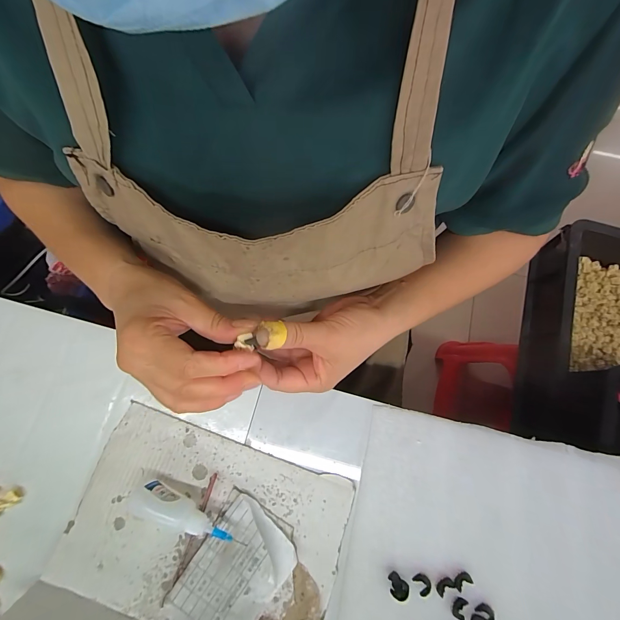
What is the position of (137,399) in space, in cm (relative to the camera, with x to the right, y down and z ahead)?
(-16.7, 8.7, 30.0)

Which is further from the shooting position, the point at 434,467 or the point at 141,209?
the point at 434,467

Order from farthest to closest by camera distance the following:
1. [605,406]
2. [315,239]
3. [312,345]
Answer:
[605,406] > [312,345] > [315,239]

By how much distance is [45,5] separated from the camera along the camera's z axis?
0.133m

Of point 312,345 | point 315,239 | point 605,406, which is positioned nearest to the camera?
point 315,239

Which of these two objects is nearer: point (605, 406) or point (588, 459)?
point (588, 459)

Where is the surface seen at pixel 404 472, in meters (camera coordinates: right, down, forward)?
(0.088, 0.153, 0.291)

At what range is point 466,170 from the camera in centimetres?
19.3

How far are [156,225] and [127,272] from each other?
57 mm

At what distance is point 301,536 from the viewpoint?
0.911 feet

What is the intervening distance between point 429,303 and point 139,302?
0.229 m

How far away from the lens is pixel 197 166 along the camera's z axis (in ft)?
0.601

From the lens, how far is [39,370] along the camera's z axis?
12.01 inches

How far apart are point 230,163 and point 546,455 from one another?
14.56 inches

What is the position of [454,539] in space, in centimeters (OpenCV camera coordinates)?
(13.1, 20.8, 28.1)

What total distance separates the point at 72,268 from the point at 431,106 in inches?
12.14

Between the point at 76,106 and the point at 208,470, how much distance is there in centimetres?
28.5

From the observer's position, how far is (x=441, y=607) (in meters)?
0.266

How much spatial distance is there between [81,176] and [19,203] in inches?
6.23

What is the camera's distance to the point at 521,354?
617 millimetres

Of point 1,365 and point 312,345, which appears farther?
point 1,365

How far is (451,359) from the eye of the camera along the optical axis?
0.976 metres

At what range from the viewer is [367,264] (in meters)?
0.217
